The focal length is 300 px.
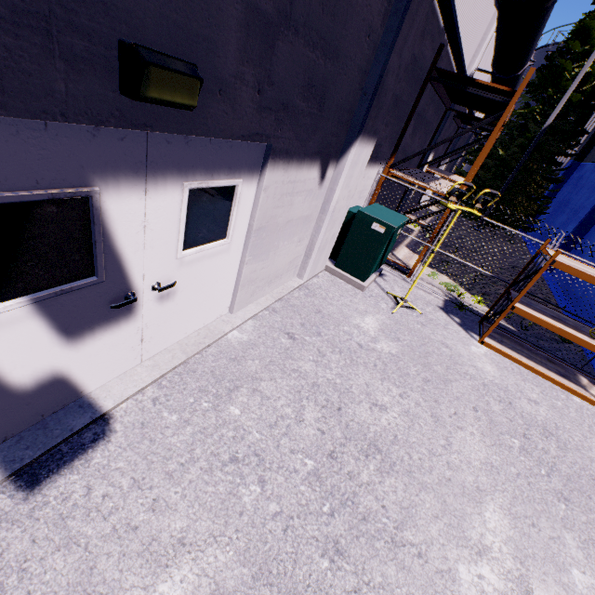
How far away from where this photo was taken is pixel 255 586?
2.28 m

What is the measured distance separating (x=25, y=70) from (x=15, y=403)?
7.74 ft

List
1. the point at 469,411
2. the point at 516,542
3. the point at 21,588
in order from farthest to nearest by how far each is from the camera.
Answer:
the point at 469,411, the point at 516,542, the point at 21,588

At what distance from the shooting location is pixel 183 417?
10.4ft

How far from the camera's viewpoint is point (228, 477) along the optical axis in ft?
9.28

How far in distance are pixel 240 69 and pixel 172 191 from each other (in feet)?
3.78

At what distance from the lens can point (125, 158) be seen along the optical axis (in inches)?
83.4

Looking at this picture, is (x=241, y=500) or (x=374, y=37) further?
(x=374, y=37)

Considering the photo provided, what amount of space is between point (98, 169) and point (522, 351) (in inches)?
315

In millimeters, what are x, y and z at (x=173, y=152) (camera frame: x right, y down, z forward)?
(-1008, -1182, 2416)

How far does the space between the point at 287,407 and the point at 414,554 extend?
182cm

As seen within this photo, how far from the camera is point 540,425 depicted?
4.84 metres

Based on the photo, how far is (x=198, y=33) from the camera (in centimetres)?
202

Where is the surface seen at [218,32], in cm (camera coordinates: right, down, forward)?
(-56, -190, 213)

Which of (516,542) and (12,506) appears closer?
(12,506)

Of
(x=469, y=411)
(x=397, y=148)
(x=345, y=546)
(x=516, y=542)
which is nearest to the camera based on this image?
(x=345, y=546)

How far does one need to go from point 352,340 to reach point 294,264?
183 cm

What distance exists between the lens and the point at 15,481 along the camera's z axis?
2346mm

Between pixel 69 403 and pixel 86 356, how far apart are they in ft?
1.78

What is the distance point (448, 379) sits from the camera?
507 centimetres

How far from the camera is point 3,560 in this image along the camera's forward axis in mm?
2004

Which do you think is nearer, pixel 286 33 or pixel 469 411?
pixel 286 33

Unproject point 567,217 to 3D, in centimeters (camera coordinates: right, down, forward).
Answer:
(1443, -430, 1589)
